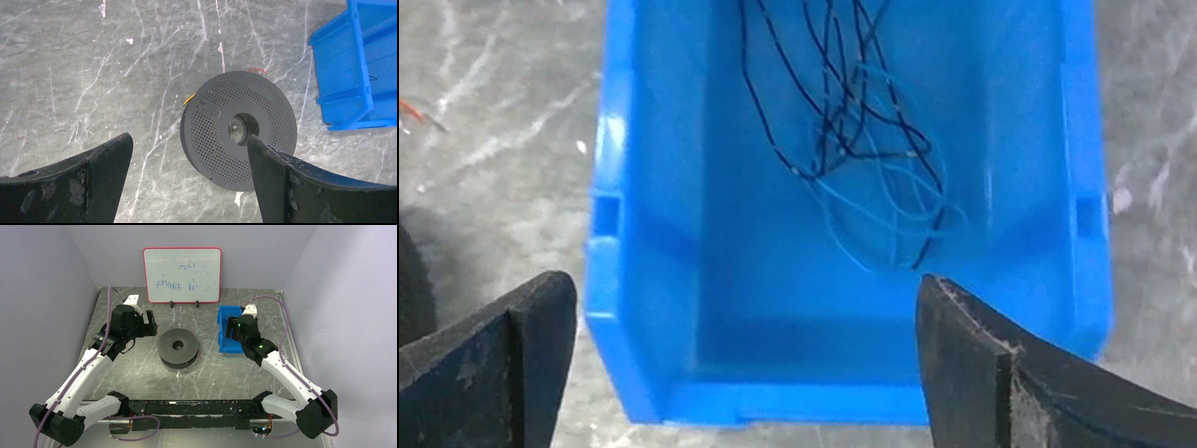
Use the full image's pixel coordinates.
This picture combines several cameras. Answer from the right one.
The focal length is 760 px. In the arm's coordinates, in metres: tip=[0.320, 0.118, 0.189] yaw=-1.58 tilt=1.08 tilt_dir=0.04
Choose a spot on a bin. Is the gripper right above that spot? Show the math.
Bin: at (622, 133)
Where the gripper would land: (800, 331)
Gap right in the image ≈ -0.048 m
Gap up in the image ≈ 0.056 m
Image right, in the arm's axes = (cos(yaw), sin(yaw)) = (cos(-1.58), sin(-1.58)) = (-0.009, -1.000)
Image up, in the arm's axes = (-sin(yaw), cos(yaw)) = (1.000, -0.009)
Move = gap right × image right + gap up × image up = -0.048 × (-0.009, -1.000) + 0.056 × (1.000, -0.009) = (0.056, 0.047) m
Goal = tip + move = (0.320, 0.118) + (0.056, 0.047) = (0.376, 0.165) m
Length of the move = √(0.056² + 0.047²) = 0.073 m
Lined up (within 0.02 m)? 0.073 ≥ 0.02, so no
